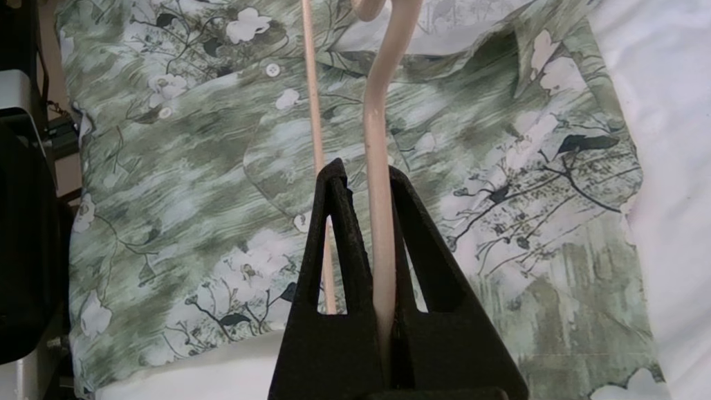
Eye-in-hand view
point (251, 6) camera distance (centimeters) = 42.9
point (617, 23) depth value (centimeters) = 32.8
Distance (point (617, 23), point (251, 6)) (centimeters) = 31.4
lens-to-point (75, 122) distance (centimeters) = 43.9
proximity winner point (577, 309) vs point (298, 100) = point (577, 309)
measured depth of point (464, 333) (centimeters) = 8.0
point (442, 268) z distance from camera (centimeters) = 9.5
